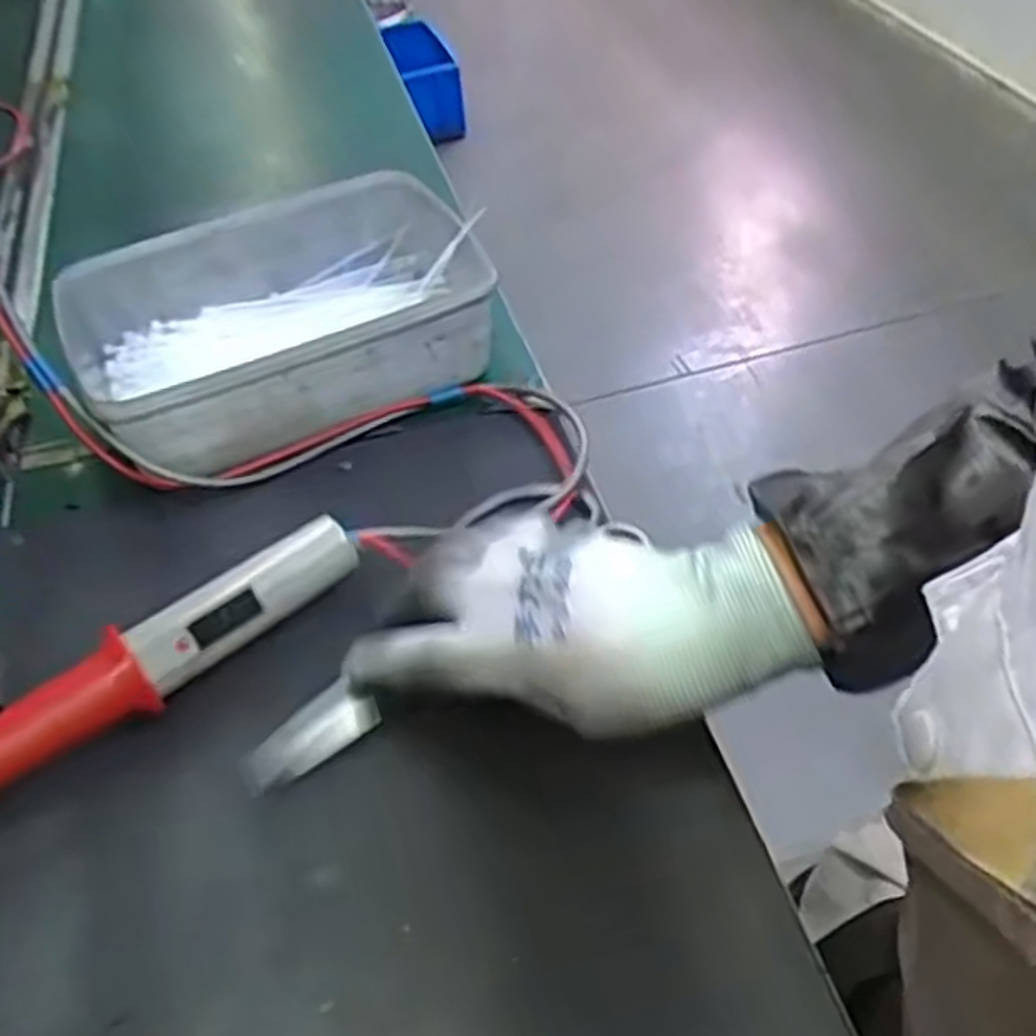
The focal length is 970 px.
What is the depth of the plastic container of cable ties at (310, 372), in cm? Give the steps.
Endpoints: (78, 388), (488, 259)
Physical size ≈ 24.9 cm
Size in pixels = sqrt((488 - 78)^2 + (388 - 259)^2) = 430 px
Distance from the camera = focal length * physical size / size in pixels = 970 * 24.9 / 430 = 56.2 cm
